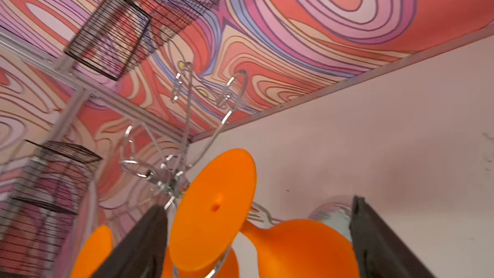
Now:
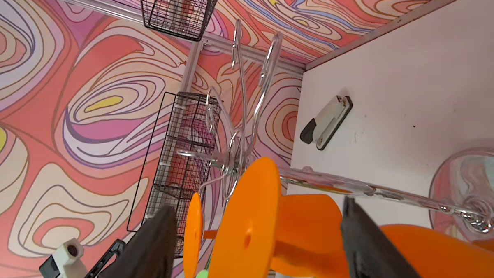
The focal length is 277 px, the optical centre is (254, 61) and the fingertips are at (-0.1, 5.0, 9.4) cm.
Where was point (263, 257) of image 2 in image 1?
[239, 217]
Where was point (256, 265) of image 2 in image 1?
[230, 224]
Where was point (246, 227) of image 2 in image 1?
[213, 198]
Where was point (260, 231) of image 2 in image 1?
[232, 199]
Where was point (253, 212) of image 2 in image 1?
[223, 188]
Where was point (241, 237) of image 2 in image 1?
[208, 206]
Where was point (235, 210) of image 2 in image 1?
[199, 189]
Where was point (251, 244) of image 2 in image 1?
[220, 209]
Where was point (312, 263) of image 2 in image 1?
[254, 234]
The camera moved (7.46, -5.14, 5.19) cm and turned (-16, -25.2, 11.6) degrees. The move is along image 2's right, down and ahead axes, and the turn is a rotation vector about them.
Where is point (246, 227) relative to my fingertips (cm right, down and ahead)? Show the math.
In image 1: (213, 198)
Lens distortion: small
Without the rotation = (213, 198) rotated by (16, 25.2, -11.6) degrees = (356, 108)
Parallax in y = 108 - 227 = -119 px
Pixels from centre = 108 - 61 = 47 px
Depth = (focal length · move down - pixels from centre · move ahead) / parallax = (277 · (-5.14) - 47 · 5.19) / (-119) = (-1423.78 - 243.93) / (-119) = -1667.71 / (-119) = 14.0 cm
Right of the camera ≈ -0.4 cm
Down from the camera ≈ 7.9 cm
From the fingertips = (right, down, depth) - fingertips = (-0.4, 7.9, 14.0) - (-0.1, 5.0, 9.4) = (-0.3, 2.9, 4.6) cm
Between the fingers? no
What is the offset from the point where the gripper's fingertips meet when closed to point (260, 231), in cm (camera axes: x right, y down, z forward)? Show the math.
In image 1: (232, 199)
Lens distortion: small
Without the rotation = (232, 199) rotated by (16, 25.2, -11.6) degrees = (376, 108)
Parallax in y = 108 - 231 = -123 px
Pixels from centre = 108 - 61 = 47 px
Depth = (focal length · move down - pixels from centre · move ahead) / parallax = (277 · (-5.14) - 47 · 5.19) / (-123) = (-1423.78 - 243.93) / (-123) = -1667.71 / (-123) = 13.6 cm
Right of the camera ≈ 0.3 cm
Down from the camera ≈ 7.9 cm
From the fingertips = (right, down, depth) - fingertips = (0.3, 7.9, 13.6) - (-0.1, 5.0, 9.4) = (0.4, 2.9, 4.2) cm
Between the fingers? no
